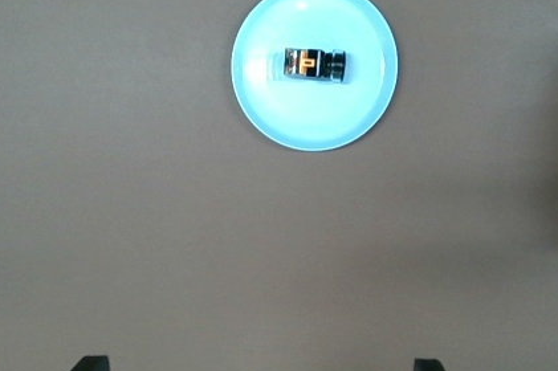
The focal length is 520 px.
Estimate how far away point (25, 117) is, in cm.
61.8
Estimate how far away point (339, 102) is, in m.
0.587
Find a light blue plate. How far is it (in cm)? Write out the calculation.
Pixel: (306, 114)
Edges: (231, 66), (396, 66)
Size in pixels = 396 − 231 = 165 px
True size ≈ 18.6 cm
Distance from the camera = focal length × true size ÷ size in pixels = 520 × 18.6 ÷ 165 = 58.6 cm
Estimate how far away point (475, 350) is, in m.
0.631
